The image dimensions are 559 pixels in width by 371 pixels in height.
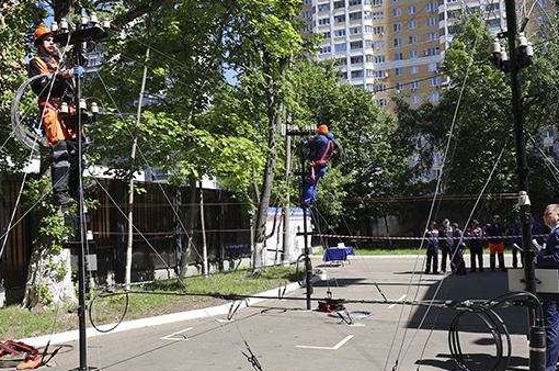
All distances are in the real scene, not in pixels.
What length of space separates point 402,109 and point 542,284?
34.2m

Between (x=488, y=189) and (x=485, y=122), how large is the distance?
13.1ft

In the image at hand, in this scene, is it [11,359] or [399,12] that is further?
[399,12]

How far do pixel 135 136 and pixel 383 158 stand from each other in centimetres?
2692

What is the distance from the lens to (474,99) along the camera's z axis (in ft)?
95.1

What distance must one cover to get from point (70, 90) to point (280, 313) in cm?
742

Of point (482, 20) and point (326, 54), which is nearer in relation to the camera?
point (482, 20)

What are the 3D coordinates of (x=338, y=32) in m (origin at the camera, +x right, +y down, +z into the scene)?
(8.51, -22.38, 75.96)

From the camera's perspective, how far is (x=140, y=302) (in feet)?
38.6

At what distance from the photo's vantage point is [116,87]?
516 inches

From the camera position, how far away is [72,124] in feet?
19.0

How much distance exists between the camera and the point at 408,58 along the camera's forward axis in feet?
238

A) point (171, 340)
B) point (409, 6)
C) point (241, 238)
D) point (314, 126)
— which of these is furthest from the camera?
point (409, 6)

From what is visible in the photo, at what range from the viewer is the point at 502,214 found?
3016 cm

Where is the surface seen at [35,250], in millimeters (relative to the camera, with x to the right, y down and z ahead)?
(-5047, 1350, 10251)

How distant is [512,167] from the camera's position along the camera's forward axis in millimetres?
29291

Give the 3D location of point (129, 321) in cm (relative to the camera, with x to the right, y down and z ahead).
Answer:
(-301, 272, 1006)

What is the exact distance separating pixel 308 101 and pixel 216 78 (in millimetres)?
21915

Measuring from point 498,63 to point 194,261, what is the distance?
15.7m

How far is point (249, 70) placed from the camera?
16059 millimetres

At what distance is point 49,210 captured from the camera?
10314mm

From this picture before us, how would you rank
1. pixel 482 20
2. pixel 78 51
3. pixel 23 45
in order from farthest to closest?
1. pixel 482 20
2. pixel 23 45
3. pixel 78 51

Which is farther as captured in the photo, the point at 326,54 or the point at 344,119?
the point at 326,54
